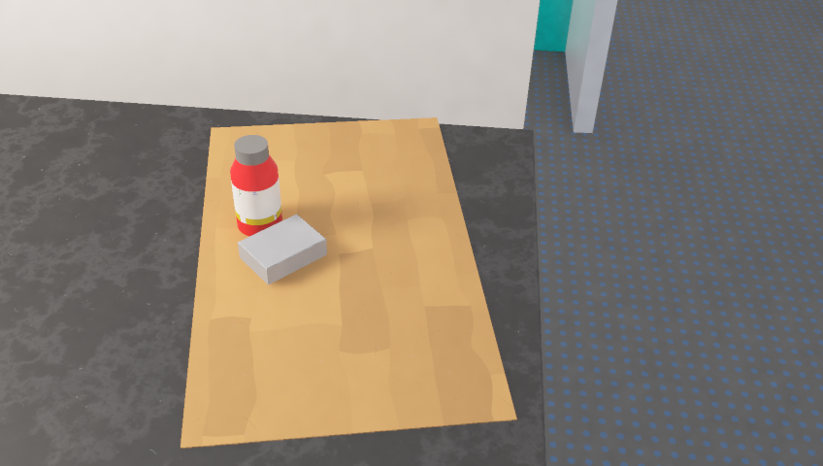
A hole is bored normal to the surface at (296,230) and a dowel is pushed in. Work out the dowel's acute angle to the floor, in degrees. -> around 90 degrees
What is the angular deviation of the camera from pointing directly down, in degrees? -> around 50 degrees
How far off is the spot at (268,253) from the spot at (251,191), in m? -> around 0.060 m
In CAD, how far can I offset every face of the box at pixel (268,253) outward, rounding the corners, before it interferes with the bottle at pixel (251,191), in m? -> around 0.010 m
